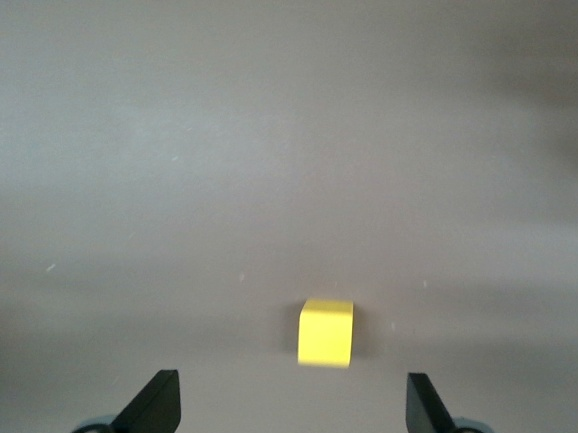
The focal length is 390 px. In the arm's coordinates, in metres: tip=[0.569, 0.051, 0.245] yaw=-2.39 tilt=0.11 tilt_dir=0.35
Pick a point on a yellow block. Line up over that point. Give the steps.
Yellow block: pixel (325, 330)
Where the gripper would land: (333, 281)
Error right in the picture ≈ -0.005 m
Error up in the picture ≈ -0.038 m
Picture right, in the arm's axes = (cos(yaw), sin(yaw)) = (cos(-2.39), sin(-2.39)) = (-0.731, -0.683)
Picture up, in the arm's axes = (-sin(yaw), cos(yaw)) = (0.683, -0.731)
Move = error right * picture right + error up * picture up = -0.005 * (-0.731, -0.683) + (-0.038) * (0.683, -0.731) = (-0.022, 0.031) m
Target = tip + move = (0.569, 0.051) + (-0.022, 0.031) = (0.547, 0.082) m
Length of the move = sqrt((-0.022)^2 + 0.031^2) = 0.038 m
Lined up before moving (within 0.02 m)? 0.038 >= 0.02, so no
